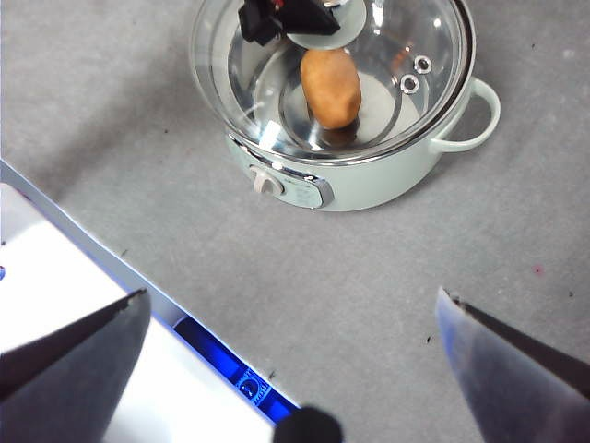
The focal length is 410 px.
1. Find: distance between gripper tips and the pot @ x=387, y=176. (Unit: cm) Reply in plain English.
The gap between the jaw tips and the pot @ x=387, y=176 is about 26.6 centimetres.
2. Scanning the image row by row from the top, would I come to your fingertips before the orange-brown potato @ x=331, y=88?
Nope.
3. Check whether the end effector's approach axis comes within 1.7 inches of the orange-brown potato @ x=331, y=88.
nope
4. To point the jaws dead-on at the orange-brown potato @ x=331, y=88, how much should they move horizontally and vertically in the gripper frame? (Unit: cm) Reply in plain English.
To center the orange-brown potato @ x=331, y=88 on the tool axis, the gripper moves 2.8 centimetres right and 4.6 centimetres up.
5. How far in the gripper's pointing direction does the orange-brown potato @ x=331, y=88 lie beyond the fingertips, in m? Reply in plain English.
Counting only the direction the gripper points, the orange-brown potato @ x=331, y=88 is ahead of the jaw tips by 0.299 metres.
